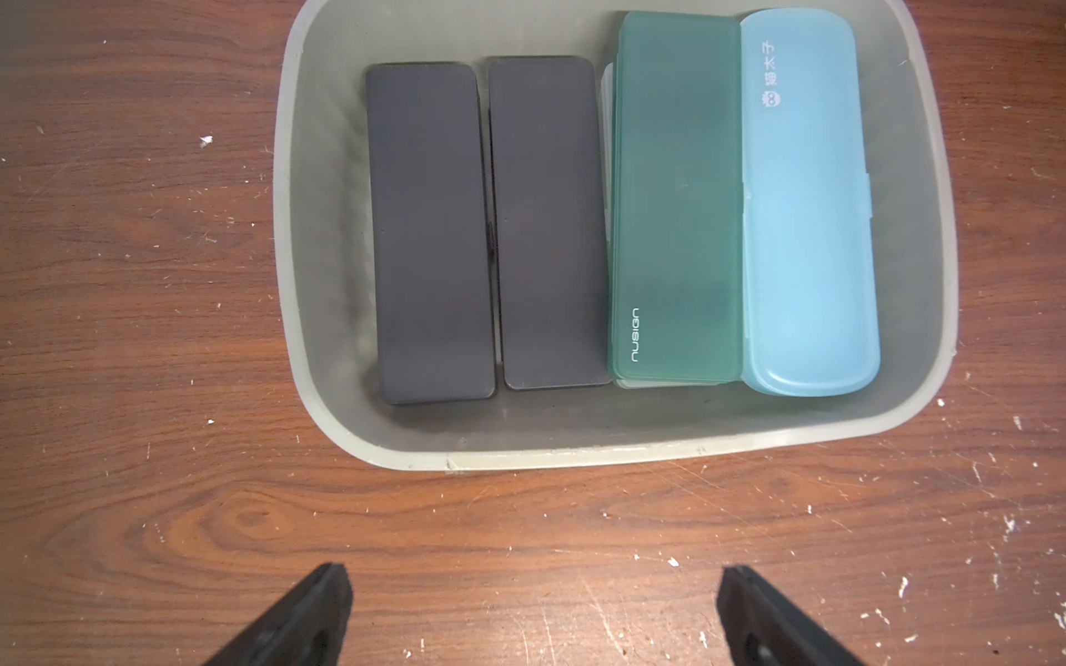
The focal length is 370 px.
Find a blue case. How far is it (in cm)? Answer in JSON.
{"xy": [808, 200], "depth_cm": 22.0}
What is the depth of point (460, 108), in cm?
23.1
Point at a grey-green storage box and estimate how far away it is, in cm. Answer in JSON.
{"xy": [322, 403], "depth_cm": 18.5}
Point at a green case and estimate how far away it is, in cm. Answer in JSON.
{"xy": [675, 200], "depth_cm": 21.4}
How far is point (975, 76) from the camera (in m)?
0.284
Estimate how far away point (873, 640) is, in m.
0.252
